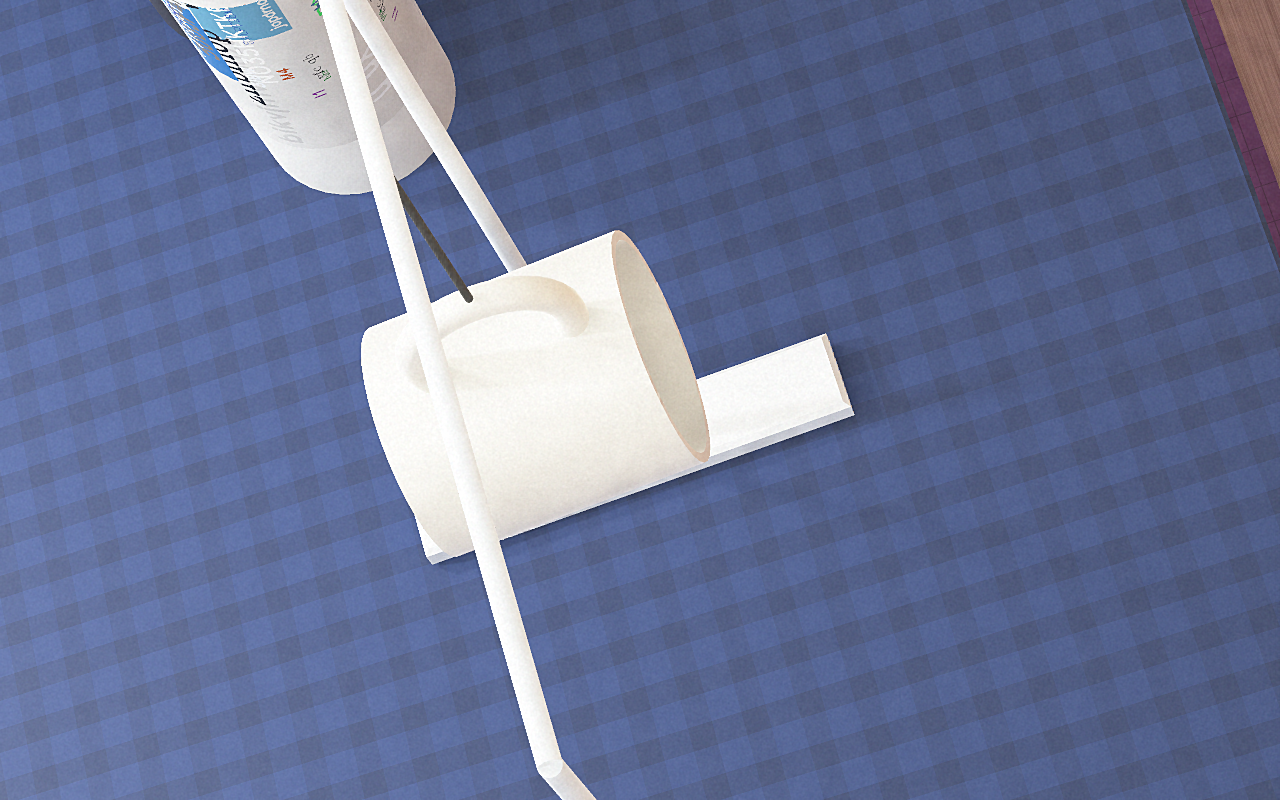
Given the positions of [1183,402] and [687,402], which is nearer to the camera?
[687,402]

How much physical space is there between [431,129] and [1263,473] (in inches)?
13.84

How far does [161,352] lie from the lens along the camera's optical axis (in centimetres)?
134.7

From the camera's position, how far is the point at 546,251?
1327mm

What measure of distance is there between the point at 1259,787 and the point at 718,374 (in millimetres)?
240

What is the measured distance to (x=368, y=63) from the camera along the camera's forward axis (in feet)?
4.205

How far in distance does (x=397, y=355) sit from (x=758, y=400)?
284 mm

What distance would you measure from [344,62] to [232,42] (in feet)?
1.089

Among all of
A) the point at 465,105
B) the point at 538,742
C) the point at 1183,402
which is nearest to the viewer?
the point at 538,742

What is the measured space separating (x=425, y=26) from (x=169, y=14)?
0.110 metres

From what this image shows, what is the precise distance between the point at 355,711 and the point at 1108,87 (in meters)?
0.351

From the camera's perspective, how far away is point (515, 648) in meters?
0.849

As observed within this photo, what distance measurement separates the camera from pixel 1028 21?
1319 millimetres

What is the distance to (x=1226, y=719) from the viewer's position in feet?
3.958

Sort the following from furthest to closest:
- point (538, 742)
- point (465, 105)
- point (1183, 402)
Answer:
1. point (465, 105)
2. point (1183, 402)
3. point (538, 742)

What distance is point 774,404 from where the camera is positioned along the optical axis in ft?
4.172

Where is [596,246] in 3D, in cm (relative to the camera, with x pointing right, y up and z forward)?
(-1.3, 4.4, 103.9)

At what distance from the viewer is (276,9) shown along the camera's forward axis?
4.017ft

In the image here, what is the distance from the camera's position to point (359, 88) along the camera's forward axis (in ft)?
3.005

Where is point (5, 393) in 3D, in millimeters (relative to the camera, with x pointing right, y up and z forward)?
(-239, 2, 1355)

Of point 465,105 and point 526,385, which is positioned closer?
point 526,385

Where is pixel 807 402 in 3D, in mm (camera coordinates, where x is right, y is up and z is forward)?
(59, -1, 1269)

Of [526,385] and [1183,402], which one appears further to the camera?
[1183,402]
